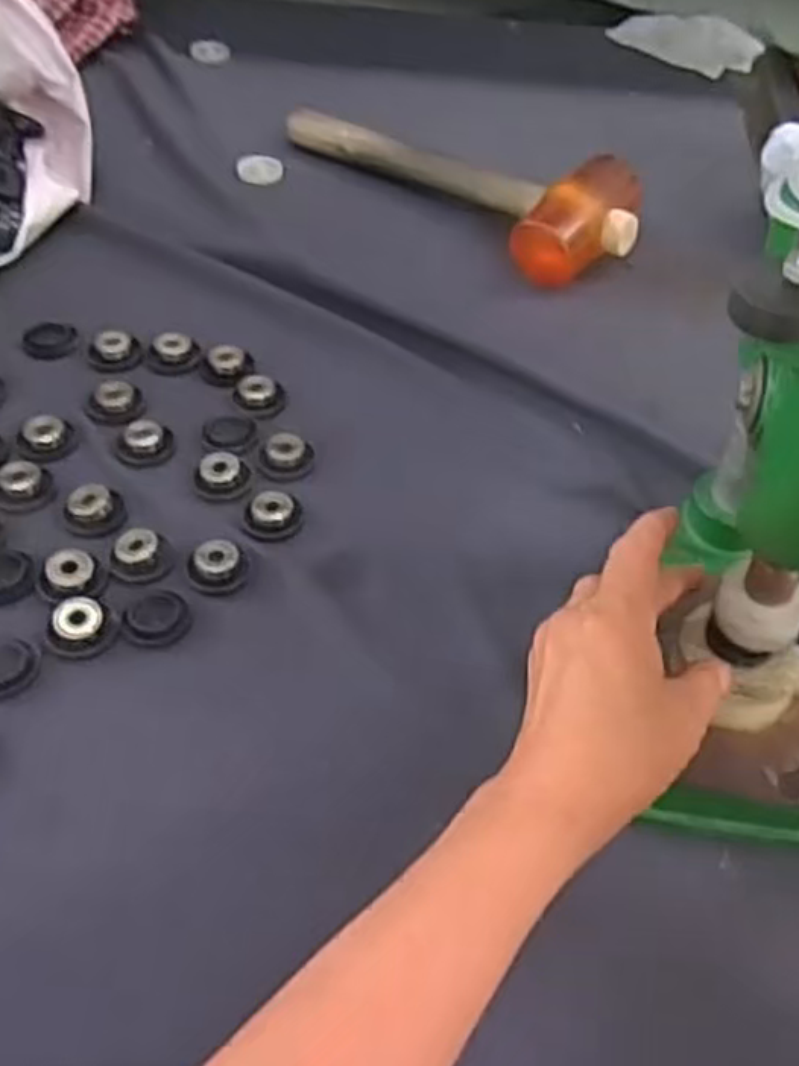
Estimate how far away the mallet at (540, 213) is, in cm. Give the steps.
Edges: (288, 139), (641, 194)
Actual size: about 27.1 cm
Size in the image = sqrt((641 - 288)^2 + (194 - 139)^2) = 357 px
Focal length: about 1030 px
Depth = focal length * actual size / size in the image = 1030 * 27.1 / 357 = 78.2 cm
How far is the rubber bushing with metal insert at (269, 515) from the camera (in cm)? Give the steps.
Edges: (243, 513), (303, 513)
Actual size: about 3.2 cm
Size in the image = 303 - 243 = 60 px
Depth = focal length * actual size / size in the image = 1030 * 3.2 / 60 = 54.9 cm
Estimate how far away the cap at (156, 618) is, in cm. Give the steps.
Edges: (120, 618), (192, 618)
Actual size: about 3.5 cm
Size in the image = 192 - 120 = 72 px
Depth = focal length * actual size / size in the image = 1030 * 3.5 / 72 = 50.1 cm
